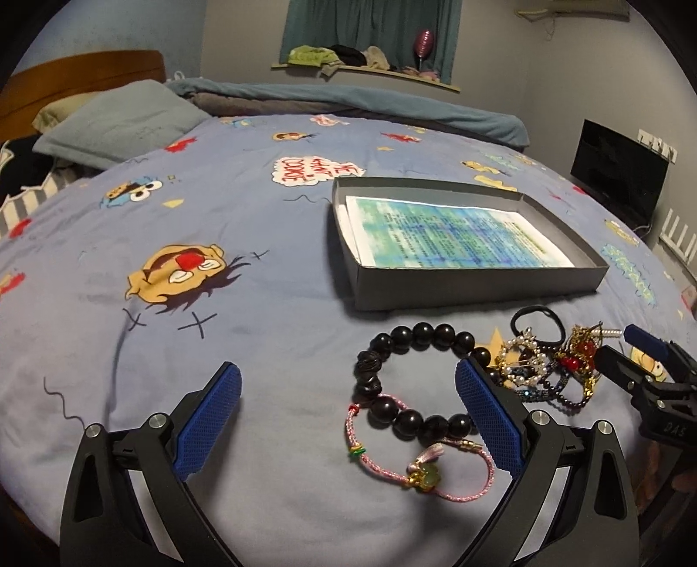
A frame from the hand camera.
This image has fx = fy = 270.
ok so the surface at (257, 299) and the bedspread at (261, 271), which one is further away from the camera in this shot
bedspread at (261, 271)

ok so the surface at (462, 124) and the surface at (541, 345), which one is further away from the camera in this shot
surface at (462, 124)

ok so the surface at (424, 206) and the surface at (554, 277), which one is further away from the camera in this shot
surface at (424, 206)

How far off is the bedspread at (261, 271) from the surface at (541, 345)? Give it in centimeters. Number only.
23.0

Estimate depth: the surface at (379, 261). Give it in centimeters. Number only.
22.7

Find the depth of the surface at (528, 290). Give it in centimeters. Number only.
19.1

